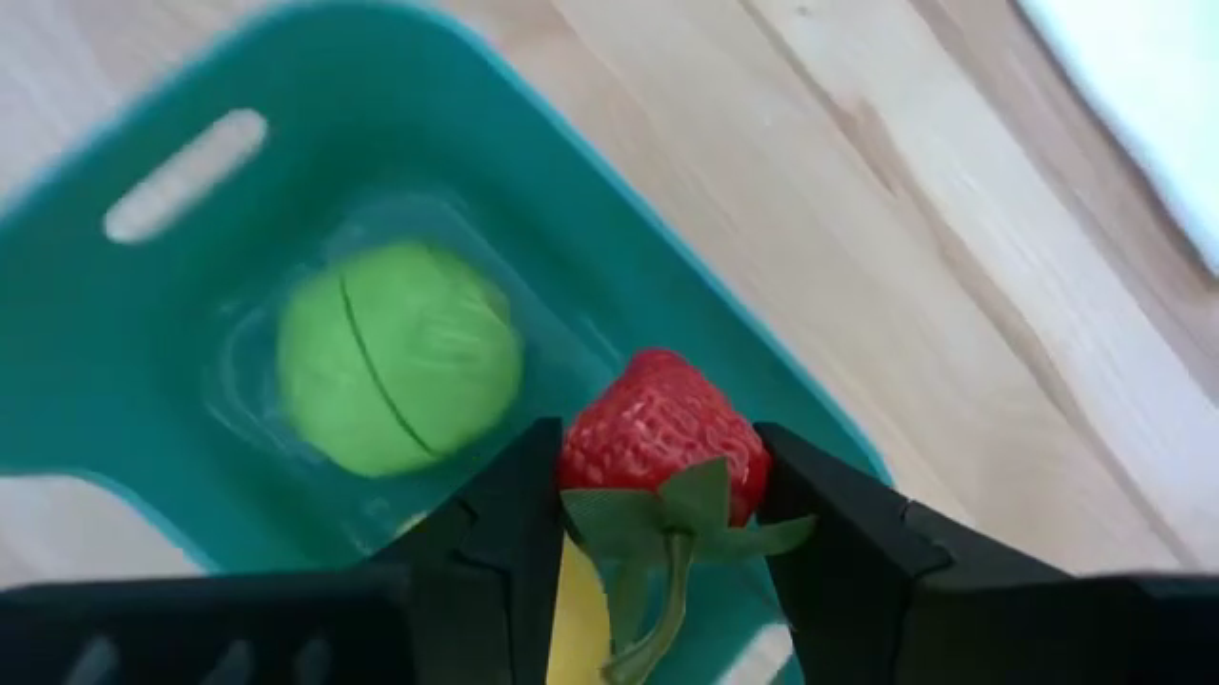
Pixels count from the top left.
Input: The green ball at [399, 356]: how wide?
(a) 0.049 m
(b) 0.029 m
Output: (a)
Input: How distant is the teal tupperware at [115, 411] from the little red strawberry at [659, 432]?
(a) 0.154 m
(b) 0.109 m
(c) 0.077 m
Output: (b)
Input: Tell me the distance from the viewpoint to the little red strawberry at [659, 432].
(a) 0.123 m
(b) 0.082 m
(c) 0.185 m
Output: (b)
